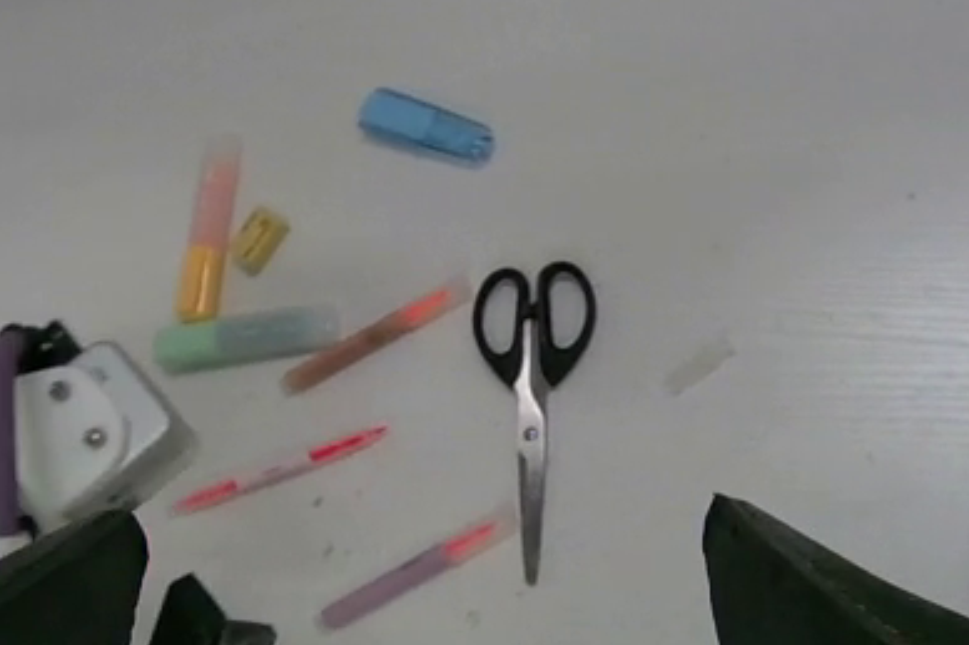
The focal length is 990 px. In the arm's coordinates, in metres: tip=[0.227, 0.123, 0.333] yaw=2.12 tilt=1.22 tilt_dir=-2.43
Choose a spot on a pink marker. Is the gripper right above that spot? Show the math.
Pink marker: at (496, 526)
Spot straight below the gripper: (748, 642)
Offset right in the picture ≈ -0.112 m
Offset up in the picture ≈ 0.059 m
Picture right, in the arm's axes = (cos(yaw), sin(yaw)) = (cos(2.12), sin(2.12)) = (-0.522, 0.853)
Picture up, in the arm's axes = (-sin(yaw), cos(yaw)) = (-0.853, -0.522)
Move = offset right · picture right + offset up · picture up = -0.112 · (-0.522, 0.853) + 0.059 · (-0.853, -0.522) = (0.008, -0.126) m
New position = tip + move = (0.227, 0.123) + (0.008, -0.126) = (0.235, -0.003) m
Distance to move = √(0.008² + (-0.126)²) = 0.126 m
Lined up (within 0.02 m)? 0.126 ≥ 0.02, so no
